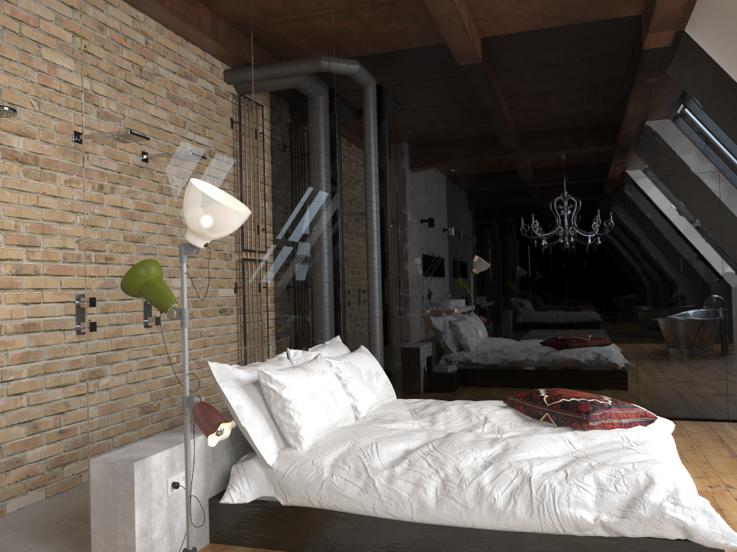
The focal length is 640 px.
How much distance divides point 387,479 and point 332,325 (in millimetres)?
2372

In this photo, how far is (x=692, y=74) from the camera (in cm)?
520

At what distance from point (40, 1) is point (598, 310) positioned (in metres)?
4.61

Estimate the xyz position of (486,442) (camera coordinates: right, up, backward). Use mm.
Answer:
(548, -776, -2973)

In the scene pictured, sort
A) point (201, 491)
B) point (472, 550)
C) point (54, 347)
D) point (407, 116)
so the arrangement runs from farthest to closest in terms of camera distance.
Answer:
point (407, 116) > point (54, 347) > point (201, 491) > point (472, 550)

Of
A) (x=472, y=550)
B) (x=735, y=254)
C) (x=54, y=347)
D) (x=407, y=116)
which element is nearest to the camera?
(x=472, y=550)

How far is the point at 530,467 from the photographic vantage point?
2598 mm

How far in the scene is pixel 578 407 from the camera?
10.7ft

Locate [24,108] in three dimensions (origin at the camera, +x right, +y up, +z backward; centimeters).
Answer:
(-191, 93, -354)

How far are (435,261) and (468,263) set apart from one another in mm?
311

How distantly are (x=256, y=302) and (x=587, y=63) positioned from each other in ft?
11.8

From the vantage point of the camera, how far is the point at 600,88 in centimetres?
542

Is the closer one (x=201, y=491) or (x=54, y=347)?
(x=201, y=491)

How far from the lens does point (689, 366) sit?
5.18m

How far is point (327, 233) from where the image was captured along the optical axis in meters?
4.93

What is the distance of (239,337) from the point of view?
361cm

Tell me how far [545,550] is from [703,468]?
1.94 m

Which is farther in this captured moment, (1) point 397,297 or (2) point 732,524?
(1) point 397,297

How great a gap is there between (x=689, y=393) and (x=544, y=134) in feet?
8.09

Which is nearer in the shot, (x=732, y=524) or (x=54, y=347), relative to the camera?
(x=732, y=524)

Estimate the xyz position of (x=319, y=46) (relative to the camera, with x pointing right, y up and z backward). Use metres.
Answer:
(-0.37, 1.77, -4.92)

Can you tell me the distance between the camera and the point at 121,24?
2750mm

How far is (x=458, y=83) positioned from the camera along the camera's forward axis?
228 inches
